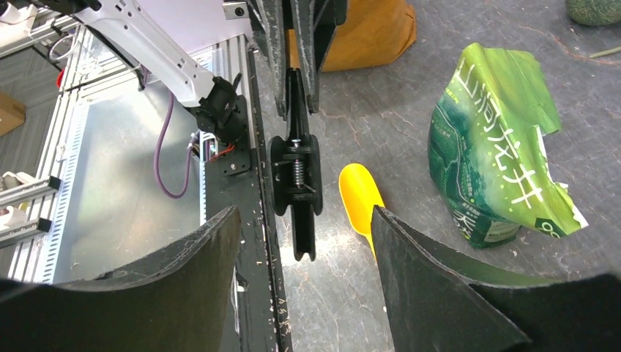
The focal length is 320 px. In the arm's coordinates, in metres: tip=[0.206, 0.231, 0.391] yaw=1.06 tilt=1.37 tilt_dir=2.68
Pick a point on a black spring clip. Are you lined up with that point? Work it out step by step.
Black spring clip: pixel (294, 184)
Going straight down, the gripper lands at: (308, 219)
Gap right in the image ≈ -0.003 m
Gap up in the image ≈ 0.012 m
Image right, in the arm's axes = (cos(yaw), sin(yaw)) = (cos(1.06), sin(1.06)) = (0.489, 0.872)
Image up, in the arm's axes = (-sin(yaw), cos(yaw)) = (-0.872, 0.489)
Move = gap right · image right + gap up · image up = -0.003 · (0.489, 0.872) + 0.012 · (-0.872, 0.489) = (-0.012, 0.003) m
New position = tip + move = (0.206, 0.231) + (-0.012, 0.003) = (0.194, 0.234) m
Distance to move = √((-0.012)² + 0.003²) = 0.012 m
Lined up (within 0.02 m)? 0.012 < 0.02, so yes
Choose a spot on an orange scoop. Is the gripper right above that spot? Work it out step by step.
Orange scoop: pixel (359, 193)
Going straight down, the gripper lands at: (308, 219)
Gap right in the image ≈ 0.009 m
Gap up in the image ≈ 0.154 m
Image right, in the arm's axes = (cos(yaw), sin(yaw)) = (cos(1.06), sin(1.06)) = (0.489, 0.872)
Image up, in the arm's axes = (-sin(yaw), cos(yaw)) = (-0.872, 0.489)
Move = gap right · image right + gap up · image up = 0.009 · (0.489, 0.872) + 0.154 · (-0.872, 0.489) = (-0.130, 0.083) m
New position = tip + move = (0.206, 0.231) + (-0.130, 0.083) = (0.076, 0.314) m
Distance to move = √((-0.130)² + 0.083²) = 0.154 m
Lined up (within 0.02 m)? 0.154 ≥ 0.02, so no
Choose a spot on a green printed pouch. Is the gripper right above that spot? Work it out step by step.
Green printed pouch: pixel (498, 154)
Going straight down, the gripper lands at: (308, 219)
Gap right in the image ≈ 0.174 m
Gap up in the image ≈ 0.129 m
Image right, in the arm's axes = (cos(yaw), sin(yaw)) = (cos(1.06), sin(1.06)) = (0.489, 0.872)
Image up, in the arm's axes = (-sin(yaw), cos(yaw)) = (-0.872, 0.489)
Move = gap right · image right + gap up · image up = 0.174 · (0.489, 0.872) + 0.129 · (-0.872, 0.489) = (-0.027, 0.215) m
New position = tip + move = (0.206, 0.231) + (-0.027, 0.215) = (0.179, 0.446) m
Distance to move = √((-0.027)² + 0.215²) = 0.217 m
Lined up (within 0.02 m)? 0.217 ≥ 0.02, so no
